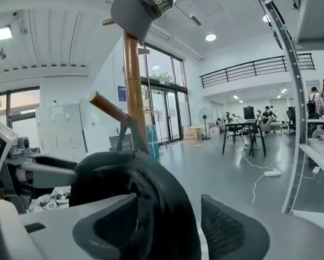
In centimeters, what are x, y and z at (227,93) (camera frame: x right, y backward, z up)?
(330.3, -516.7, 189.5)

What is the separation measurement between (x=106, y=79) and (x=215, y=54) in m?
5.554

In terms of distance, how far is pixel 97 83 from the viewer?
8.980 feet

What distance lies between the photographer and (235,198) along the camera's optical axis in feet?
3.268

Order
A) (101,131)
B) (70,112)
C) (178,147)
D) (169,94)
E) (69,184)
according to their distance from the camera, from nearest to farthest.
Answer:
(69,184), (70,112), (101,131), (178,147), (169,94)

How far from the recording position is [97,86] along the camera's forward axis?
2746 millimetres

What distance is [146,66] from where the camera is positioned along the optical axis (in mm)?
4154

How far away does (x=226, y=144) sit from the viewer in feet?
10.951

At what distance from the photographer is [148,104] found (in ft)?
13.492

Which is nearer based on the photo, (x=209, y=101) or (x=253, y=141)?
(x=253, y=141)

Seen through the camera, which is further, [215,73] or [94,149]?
[215,73]

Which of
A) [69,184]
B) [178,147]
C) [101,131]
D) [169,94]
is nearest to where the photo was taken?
[69,184]

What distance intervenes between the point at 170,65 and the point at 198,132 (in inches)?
137.22

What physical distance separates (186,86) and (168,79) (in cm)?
129.6

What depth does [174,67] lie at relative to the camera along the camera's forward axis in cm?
532.1

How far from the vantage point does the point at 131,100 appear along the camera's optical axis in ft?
0.702

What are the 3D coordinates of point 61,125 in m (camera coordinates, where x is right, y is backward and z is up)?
(-2.014, -1.848, 0.118)

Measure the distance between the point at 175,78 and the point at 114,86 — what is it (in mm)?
3203

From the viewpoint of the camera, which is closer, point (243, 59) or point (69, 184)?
point (69, 184)

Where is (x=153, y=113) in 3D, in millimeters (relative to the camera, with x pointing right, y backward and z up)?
(-323, -4218, 605)

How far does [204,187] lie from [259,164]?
1.209 m

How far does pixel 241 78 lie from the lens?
4534 mm

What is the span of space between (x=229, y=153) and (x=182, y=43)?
509.4 cm
